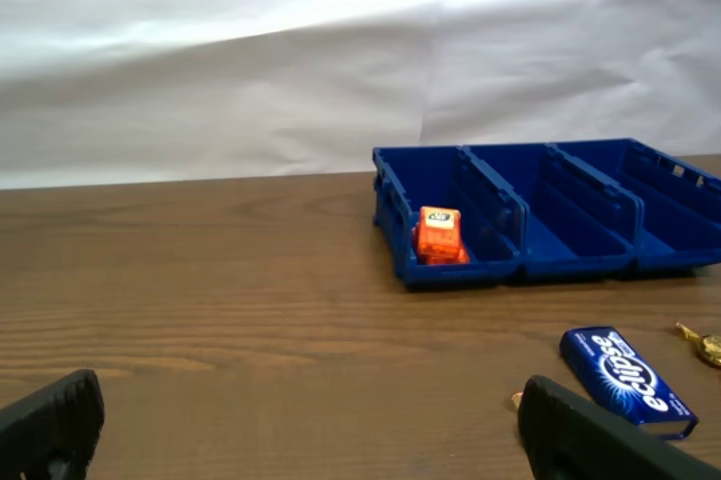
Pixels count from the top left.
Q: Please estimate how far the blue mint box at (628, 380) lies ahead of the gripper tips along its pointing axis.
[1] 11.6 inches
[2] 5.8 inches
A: [2]
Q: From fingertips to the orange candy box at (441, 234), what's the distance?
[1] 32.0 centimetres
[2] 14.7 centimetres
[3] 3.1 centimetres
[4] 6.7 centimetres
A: [1]
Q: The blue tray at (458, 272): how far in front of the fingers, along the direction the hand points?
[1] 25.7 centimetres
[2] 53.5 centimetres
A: [1]
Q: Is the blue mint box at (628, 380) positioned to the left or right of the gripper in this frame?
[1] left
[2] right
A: [2]
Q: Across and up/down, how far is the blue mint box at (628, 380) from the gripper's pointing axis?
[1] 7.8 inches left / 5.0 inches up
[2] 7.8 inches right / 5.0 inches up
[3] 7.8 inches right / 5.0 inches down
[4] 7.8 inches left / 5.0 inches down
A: [3]
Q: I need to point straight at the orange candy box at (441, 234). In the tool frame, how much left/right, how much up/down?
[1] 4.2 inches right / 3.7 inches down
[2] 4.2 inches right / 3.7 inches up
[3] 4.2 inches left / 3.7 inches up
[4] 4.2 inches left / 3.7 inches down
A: [1]
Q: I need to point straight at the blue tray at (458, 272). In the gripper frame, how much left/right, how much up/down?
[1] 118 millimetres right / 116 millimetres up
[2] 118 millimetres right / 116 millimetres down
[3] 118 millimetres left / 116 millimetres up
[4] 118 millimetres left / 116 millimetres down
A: [2]
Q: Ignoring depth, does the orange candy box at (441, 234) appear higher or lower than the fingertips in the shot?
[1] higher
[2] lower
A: [1]
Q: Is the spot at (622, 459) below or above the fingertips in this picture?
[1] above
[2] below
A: [2]
